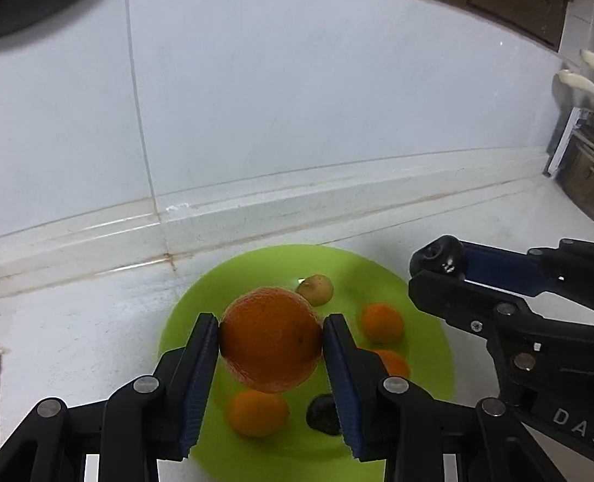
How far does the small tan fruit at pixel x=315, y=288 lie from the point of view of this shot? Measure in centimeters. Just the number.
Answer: 26.4
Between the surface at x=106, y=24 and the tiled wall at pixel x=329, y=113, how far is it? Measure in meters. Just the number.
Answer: 0.205
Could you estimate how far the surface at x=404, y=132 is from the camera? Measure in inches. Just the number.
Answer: 13.7
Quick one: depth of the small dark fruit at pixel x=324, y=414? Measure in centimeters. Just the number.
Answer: 18.8
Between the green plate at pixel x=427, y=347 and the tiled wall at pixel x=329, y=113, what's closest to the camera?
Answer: green plate
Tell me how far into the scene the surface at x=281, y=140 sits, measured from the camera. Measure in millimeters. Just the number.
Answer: 293
